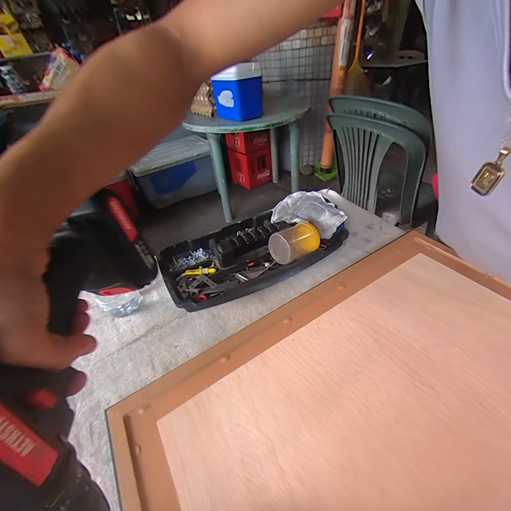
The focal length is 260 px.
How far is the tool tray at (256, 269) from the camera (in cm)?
51.7
